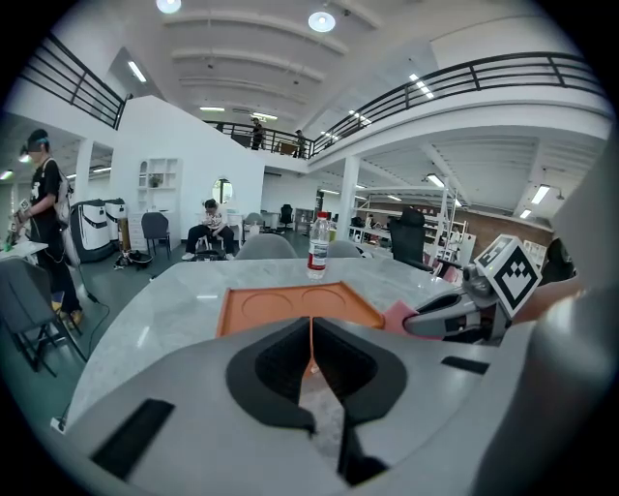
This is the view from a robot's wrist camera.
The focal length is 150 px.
Input: depth check: the box located at 290,306 beyond the cloth located at 398,316? Return a boolean.
Output: true
Input: depth check: the surface at 191,210 beyond the surface at 295,205? Return a boolean.
Output: false
Input: depth check: the surface at 395,151 beyond the surface at 316,179? Return a boolean.
Output: false
Input: depth check: the surface at 327,280 beyond the surface at 374,117? Return a boolean.
Output: false
Input: At what distance from the camera does the surface at 374,152 appear?
Output: It's about 2.56m away.
Input: What's the spatial distance between the surface at 191,210 and the cloth located at 398,316?
Output: 3.82m or so.
Input: The box located at 290,306 and the surface at 374,117: distance?
Output: The distance is about 4.27m.
